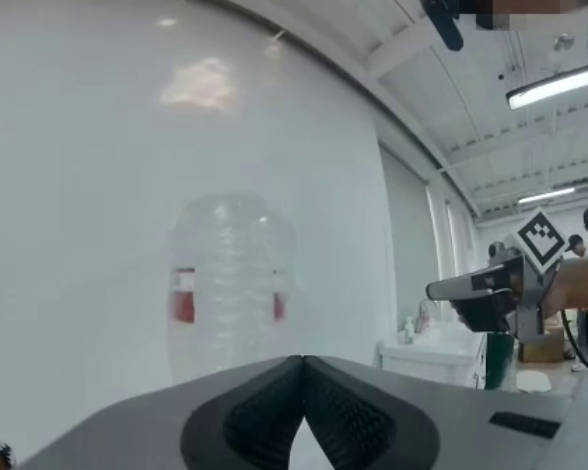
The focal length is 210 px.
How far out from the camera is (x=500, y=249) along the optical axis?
8.34 inches

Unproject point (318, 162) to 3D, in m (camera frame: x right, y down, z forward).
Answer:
(0.116, -0.350, 0.997)

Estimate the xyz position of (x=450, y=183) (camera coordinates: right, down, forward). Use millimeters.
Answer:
(2282, -797, 2649)

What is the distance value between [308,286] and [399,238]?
1.15 metres

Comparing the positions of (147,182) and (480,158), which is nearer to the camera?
(147,182)

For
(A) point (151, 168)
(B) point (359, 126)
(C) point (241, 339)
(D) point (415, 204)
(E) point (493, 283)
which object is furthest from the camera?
(D) point (415, 204)

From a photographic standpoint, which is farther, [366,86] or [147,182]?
[366,86]

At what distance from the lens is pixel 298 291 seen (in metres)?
0.76

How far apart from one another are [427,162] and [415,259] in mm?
1265

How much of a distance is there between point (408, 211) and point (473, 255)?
2.50 m

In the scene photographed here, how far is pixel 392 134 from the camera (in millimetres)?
1750

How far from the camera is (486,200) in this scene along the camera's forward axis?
10.252 ft

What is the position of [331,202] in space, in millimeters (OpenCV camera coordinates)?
(174, -157, 984)

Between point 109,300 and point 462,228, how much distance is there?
4.00 m

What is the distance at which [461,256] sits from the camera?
2.68 meters

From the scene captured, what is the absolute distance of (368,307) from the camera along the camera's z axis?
984 millimetres

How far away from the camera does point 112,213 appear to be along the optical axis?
1.571 feet

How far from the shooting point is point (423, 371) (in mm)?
819

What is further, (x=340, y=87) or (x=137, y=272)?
(x=340, y=87)

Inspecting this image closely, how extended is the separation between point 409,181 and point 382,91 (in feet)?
3.28

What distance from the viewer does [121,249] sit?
474mm

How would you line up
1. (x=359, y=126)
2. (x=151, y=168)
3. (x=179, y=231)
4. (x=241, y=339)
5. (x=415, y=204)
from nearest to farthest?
1. (x=241, y=339)
2. (x=179, y=231)
3. (x=151, y=168)
4. (x=359, y=126)
5. (x=415, y=204)

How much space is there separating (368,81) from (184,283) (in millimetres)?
1718
